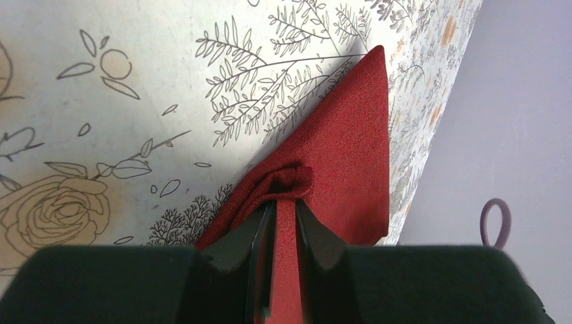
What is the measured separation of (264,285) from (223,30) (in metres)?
0.087

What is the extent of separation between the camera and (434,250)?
0.034m

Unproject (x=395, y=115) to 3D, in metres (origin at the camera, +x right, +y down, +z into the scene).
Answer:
(0.117, -0.054, 0.313)

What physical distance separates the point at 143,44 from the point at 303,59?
81 millimetres

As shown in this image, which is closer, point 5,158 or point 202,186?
point 5,158

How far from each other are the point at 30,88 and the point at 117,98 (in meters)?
0.018

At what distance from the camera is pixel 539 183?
60.1 cm

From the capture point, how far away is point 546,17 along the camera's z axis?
1.783 feet

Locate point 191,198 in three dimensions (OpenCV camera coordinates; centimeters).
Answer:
(-3.7, 1.3, 11.3)

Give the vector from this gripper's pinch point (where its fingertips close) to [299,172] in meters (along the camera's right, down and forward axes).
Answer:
(0.008, -0.015, 0.002)

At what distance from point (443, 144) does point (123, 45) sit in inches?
29.21

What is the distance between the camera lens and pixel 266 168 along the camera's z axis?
14.0 cm

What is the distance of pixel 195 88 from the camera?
0.098m

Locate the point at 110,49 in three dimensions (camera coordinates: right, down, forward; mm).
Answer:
(-45, -29, 73)

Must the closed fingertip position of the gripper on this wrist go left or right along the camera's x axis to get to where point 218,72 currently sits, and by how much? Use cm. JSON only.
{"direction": "left", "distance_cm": 2.2}

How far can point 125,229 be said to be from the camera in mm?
94

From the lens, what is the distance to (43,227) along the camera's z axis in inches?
2.92

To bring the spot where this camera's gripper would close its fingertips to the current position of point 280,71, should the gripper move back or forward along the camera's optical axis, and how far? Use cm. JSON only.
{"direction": "back", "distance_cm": 1.8}

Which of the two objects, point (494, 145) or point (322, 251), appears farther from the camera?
point (494, 145)

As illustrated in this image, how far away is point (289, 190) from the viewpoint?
148 mm

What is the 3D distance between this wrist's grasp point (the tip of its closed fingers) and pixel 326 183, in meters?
0.044

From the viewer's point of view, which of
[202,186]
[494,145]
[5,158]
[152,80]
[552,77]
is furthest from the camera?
[494,145]

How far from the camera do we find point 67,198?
0.251 feet

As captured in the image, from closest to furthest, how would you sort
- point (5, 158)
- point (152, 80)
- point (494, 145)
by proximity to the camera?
point (5, 158) → point (152, 80) → point (494, 145)

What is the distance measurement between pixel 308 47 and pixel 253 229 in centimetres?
9.4

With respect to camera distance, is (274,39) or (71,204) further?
(274,39)

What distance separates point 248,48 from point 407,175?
1.513 feet
